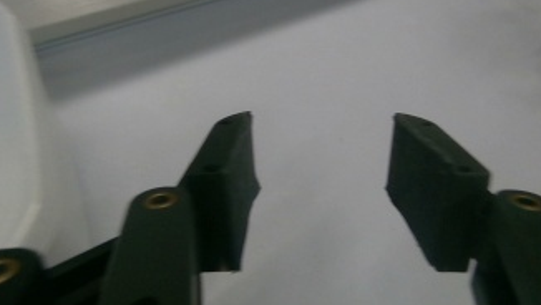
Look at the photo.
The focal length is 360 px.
- I'd like to know how much farther the spot at pixel column 495, row 87 is than the spot at pixel column 7, row 191 from where the camera is. [centimeters] No need to be exact. Digits only.
= 8
- Find the distance between the spot at pixel column 243, row 75 and the spot at pixel column 264, row 63. [centimeters] No need to be exact. Digits only.
= 2
- Which is the closer of the two, the spot at pixel column 231, row 204 or the spot at pixel column 264, row 63?
= spot at pixel column 231, row 204
- Camera-to-spot at pixel column 253, row 295 range? [centimeters] No need to be exact. Digits only.
= 14
